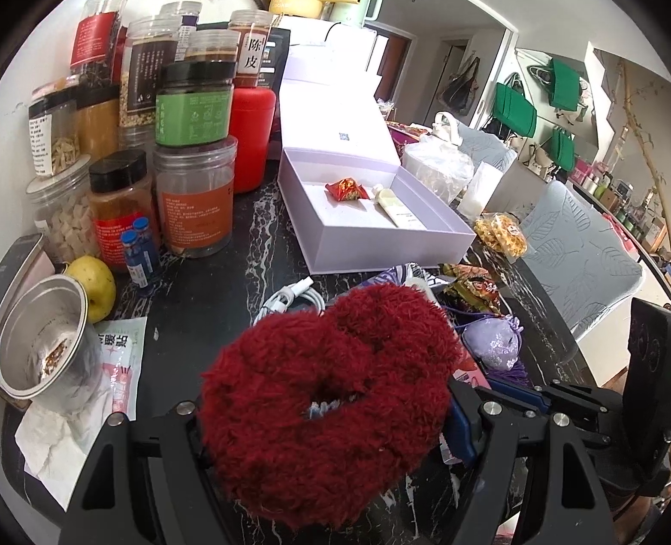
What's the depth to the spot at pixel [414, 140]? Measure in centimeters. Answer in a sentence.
The z-distance from the camera to the spot at pixel [414, 140] is 57.7 cm.

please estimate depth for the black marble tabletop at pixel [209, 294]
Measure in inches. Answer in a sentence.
From where the picture was taken, the black marble tabletop at pixel [209, 294] is about 8.5 in away.

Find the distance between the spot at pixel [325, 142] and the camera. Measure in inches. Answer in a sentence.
The distance between the lens and the spot at pixel [325, 142] is 16.0 in.

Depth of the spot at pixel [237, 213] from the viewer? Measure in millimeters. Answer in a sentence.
From the viewpoint of this photo, the spot at pixel [237, 213] is 318 mm away.

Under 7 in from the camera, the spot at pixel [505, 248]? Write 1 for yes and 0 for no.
0

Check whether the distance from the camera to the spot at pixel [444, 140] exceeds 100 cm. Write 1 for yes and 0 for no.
0

